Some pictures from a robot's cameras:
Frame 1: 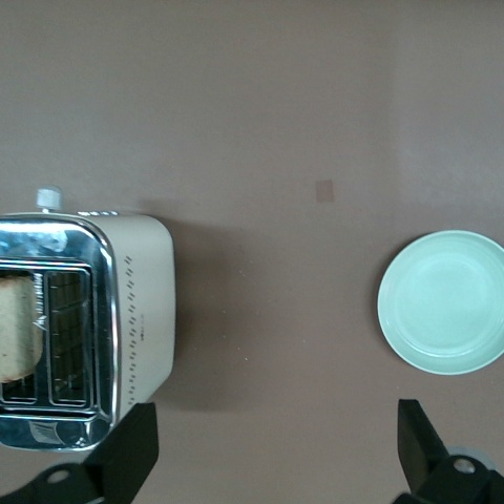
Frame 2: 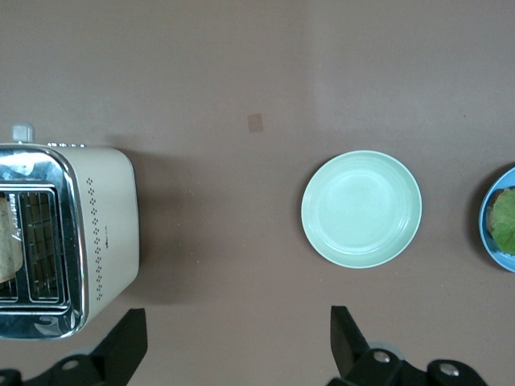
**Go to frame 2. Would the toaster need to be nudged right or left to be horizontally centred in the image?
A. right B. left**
A. right

